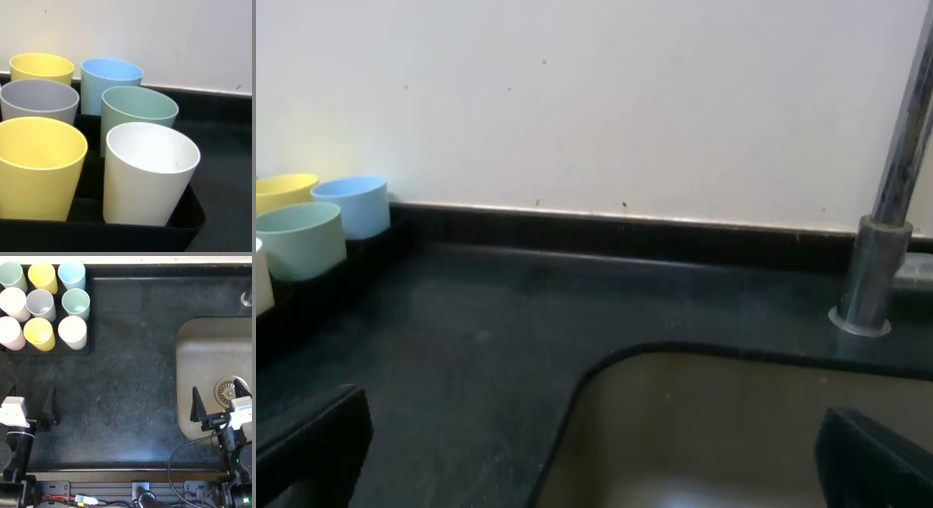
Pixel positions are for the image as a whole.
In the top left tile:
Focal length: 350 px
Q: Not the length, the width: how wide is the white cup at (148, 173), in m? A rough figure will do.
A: ~0.06m
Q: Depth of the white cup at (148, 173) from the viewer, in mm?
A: ~244mm
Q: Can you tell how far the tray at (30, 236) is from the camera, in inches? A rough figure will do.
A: ~10in
